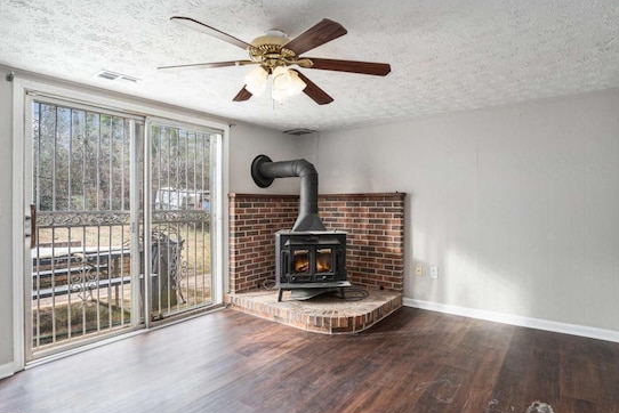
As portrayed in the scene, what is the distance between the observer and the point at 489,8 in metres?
1.66

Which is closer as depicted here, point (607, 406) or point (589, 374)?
point (607, 406)

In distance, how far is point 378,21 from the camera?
5.94ft

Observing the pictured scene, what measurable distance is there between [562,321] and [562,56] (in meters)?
2.44

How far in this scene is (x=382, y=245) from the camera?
4.26 meters

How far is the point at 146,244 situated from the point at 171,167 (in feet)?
2.79

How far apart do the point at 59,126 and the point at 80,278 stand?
52.6 inches

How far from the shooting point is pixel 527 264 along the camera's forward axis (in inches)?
131

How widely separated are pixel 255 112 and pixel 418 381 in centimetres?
302

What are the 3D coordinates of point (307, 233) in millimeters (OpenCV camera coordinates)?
(-9, 295, 3802)

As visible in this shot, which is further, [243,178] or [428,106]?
[243,178]

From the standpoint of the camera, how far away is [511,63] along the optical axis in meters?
2.35

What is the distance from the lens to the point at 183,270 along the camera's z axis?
3.87 meters

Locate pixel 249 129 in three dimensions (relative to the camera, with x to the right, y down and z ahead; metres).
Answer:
(-0.76, -1.00, 4.40)

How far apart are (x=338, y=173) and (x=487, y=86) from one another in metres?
2.27

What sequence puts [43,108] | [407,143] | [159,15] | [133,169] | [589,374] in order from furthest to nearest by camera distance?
[407,143] → [133,169] → [43,108] → [589,374] → [159,15]

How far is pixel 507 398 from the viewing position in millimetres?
2157

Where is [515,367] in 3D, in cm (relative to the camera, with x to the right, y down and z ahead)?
(158, 123, 255)

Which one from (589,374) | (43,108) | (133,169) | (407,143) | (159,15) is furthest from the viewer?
(407,143)

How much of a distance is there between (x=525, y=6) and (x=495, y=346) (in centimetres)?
264

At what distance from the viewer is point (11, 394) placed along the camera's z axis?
239cm

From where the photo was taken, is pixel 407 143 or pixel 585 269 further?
pixel 407 143

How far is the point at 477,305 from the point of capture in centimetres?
362
